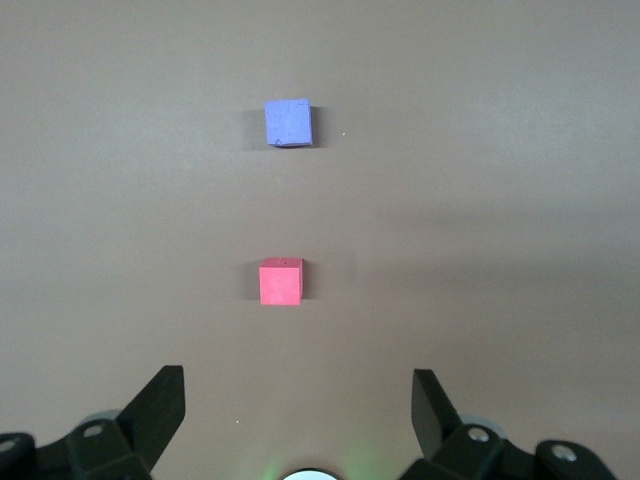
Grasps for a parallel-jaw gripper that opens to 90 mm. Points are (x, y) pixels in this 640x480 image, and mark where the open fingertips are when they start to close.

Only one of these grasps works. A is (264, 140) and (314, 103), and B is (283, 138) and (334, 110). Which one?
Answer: A

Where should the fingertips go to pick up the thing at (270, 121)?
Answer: [[262, 125], [319, 124]]

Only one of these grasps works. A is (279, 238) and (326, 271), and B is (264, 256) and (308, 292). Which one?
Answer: B

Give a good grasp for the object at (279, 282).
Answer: [[257, 280], [308, 280]]

